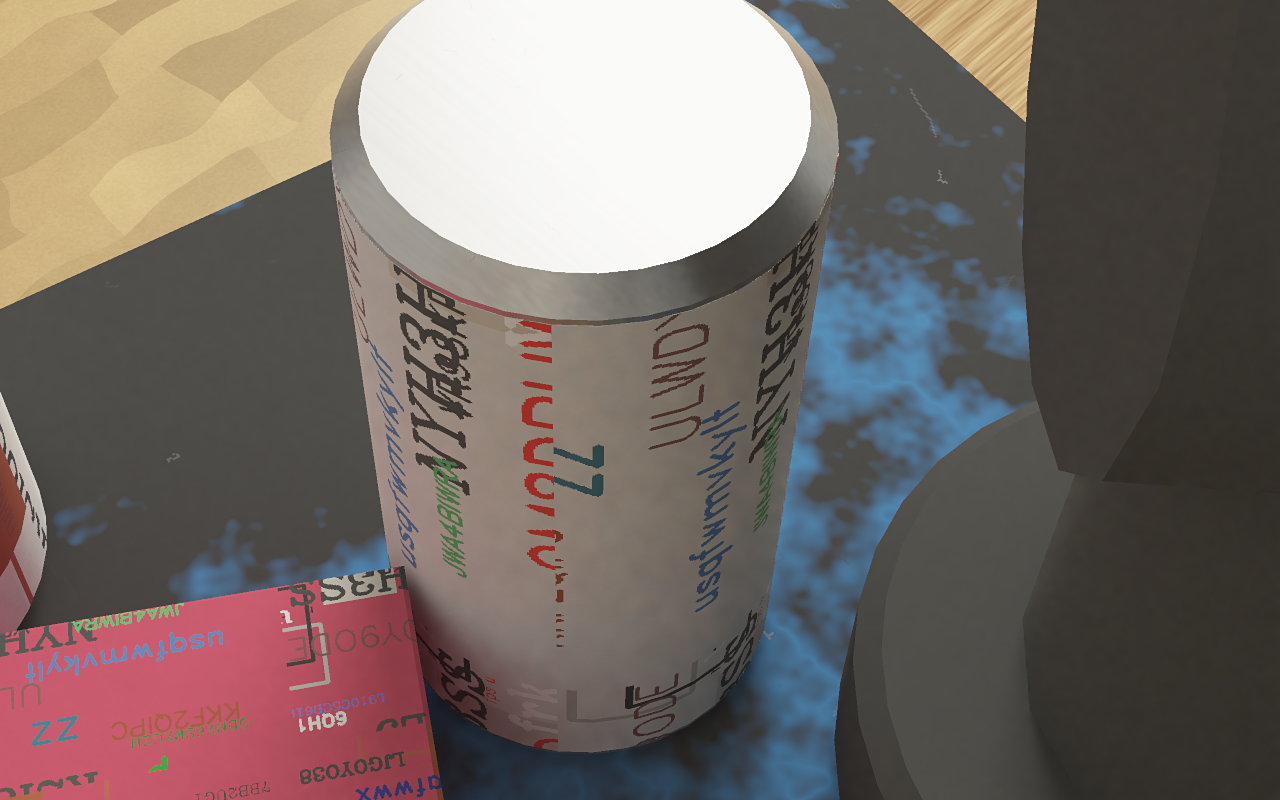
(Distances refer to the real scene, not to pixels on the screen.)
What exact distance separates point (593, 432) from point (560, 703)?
7.4 centimetres

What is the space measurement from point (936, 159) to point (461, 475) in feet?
0.605

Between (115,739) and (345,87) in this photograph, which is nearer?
(345,87)

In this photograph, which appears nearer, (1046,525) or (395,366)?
(395,366)

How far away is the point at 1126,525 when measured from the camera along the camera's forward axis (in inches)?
9.62

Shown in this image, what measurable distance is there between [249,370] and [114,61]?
3.77 inches

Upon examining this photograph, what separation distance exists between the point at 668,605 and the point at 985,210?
0.152 meters

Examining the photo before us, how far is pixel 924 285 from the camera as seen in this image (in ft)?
1.274

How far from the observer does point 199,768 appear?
0.905 ft

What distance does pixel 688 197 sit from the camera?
0.770ft

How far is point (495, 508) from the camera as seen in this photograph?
26.3cm

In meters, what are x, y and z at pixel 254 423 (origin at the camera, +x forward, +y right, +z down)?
(0.363, -0.073, 0.004)

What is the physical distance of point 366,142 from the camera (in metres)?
0.239

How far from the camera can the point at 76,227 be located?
392 millimetres

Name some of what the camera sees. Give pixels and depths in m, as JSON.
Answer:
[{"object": "can", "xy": [583, 343], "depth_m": 0.231}]

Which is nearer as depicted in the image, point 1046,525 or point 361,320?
point 361,320

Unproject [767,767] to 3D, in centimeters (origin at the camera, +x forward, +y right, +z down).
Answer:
(32.2, 2.2, 6.2)

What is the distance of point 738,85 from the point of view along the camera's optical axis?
0.247 meters
